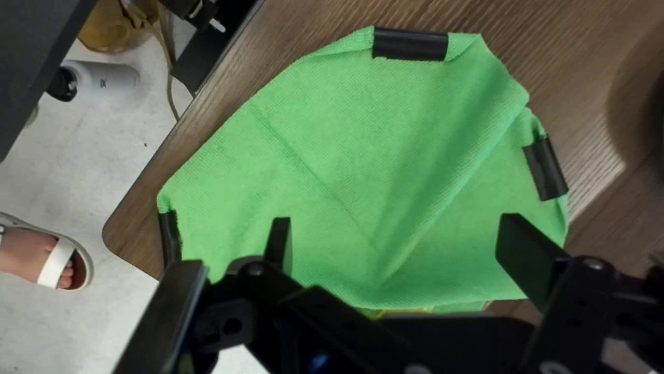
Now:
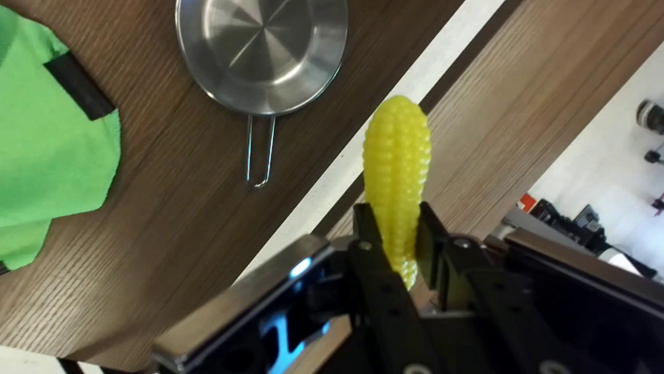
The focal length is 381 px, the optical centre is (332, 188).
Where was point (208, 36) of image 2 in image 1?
out of view
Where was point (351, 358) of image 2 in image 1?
on the gripper
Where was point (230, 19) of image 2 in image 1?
out of view
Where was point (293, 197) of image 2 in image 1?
out of view
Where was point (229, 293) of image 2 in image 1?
on the gripper
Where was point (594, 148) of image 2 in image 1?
out of view
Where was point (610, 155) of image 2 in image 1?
out of view
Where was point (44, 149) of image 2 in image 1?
hidden
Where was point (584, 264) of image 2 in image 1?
on the gripper
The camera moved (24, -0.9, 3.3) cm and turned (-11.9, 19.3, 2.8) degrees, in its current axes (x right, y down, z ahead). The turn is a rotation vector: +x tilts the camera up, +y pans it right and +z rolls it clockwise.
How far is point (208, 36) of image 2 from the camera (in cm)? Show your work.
Same point in image 1: out of view, so can't triangulate
Estimated depth ≈ 29.9 cm
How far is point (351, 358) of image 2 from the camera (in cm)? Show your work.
Same point in image 1: it moves with the camera, so can't triangulate
Estimated depth ≈ 8.3 cm
